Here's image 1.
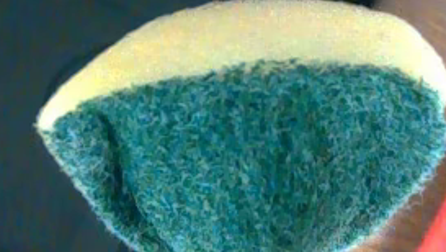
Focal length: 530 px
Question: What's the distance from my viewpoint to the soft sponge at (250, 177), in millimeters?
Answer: Roughly 69mm

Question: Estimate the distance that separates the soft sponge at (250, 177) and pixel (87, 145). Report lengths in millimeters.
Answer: Roughly 23mm

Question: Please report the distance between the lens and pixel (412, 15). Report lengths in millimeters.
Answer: Roughly 271mm

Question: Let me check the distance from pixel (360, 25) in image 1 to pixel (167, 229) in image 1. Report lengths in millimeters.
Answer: Roughly 39mm

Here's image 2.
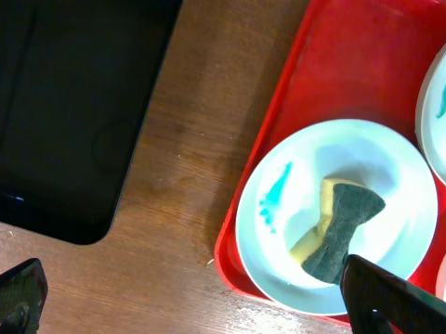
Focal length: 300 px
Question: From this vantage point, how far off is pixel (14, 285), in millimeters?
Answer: Roughly 74mm

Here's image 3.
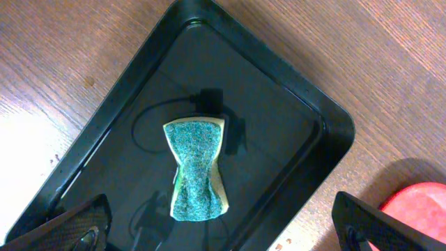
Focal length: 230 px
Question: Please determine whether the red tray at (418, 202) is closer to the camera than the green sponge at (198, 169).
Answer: No

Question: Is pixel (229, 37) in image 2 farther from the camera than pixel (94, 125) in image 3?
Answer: Yes

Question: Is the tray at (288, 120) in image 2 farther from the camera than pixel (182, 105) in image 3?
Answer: Yes

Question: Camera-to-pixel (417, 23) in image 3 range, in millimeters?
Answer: Roughly 230mm

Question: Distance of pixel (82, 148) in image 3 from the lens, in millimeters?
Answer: Roughly 201mm

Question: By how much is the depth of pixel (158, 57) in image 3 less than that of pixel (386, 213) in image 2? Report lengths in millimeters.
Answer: 99mm

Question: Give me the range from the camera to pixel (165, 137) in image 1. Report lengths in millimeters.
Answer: Roughly 70mm

